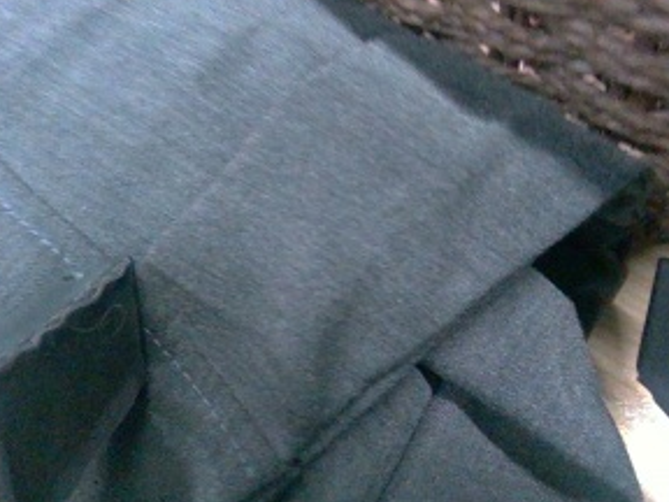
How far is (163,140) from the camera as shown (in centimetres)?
12.5

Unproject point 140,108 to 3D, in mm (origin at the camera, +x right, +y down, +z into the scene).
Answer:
(-51, -38, 133)

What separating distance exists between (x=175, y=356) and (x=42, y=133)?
0.08m

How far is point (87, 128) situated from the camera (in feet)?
0.44

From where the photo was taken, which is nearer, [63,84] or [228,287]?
[228,287]

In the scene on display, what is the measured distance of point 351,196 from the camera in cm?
10.4

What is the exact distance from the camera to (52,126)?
5.41 inches

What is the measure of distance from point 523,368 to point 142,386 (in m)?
0.07

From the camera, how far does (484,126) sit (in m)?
0.10

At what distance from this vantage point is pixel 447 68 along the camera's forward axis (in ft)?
0.38

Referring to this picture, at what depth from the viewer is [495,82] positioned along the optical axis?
10.8 cm

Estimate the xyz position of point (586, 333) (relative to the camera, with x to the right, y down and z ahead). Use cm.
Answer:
(4.8, 1.6, 9.5)

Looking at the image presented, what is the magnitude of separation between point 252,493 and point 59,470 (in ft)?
0.11

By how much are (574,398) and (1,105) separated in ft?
0.54

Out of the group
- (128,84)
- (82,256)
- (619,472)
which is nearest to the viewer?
(619,472)

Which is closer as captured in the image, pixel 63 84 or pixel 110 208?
pixel 110 208

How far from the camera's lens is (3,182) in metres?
0.13
